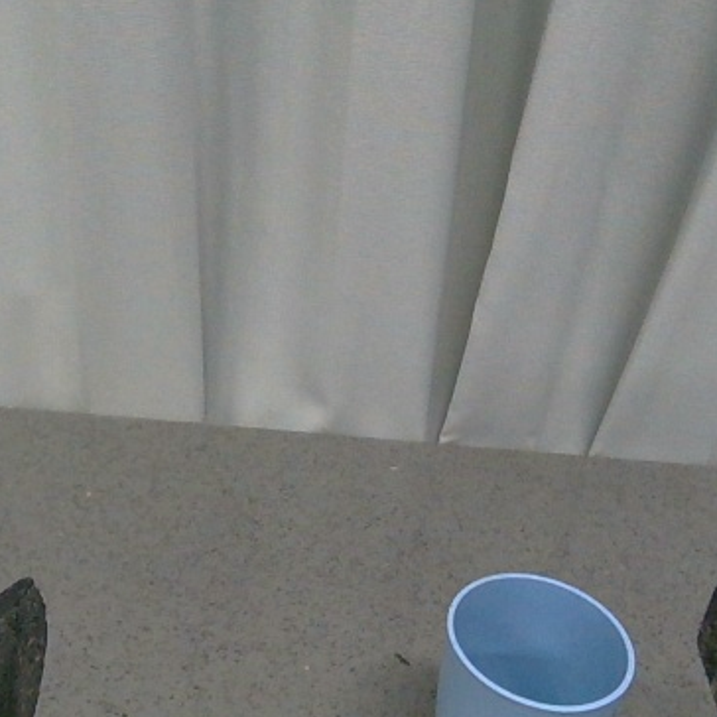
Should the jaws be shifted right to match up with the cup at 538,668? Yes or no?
yes

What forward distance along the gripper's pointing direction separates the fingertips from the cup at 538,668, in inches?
8.2 in

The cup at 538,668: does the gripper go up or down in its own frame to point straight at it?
down

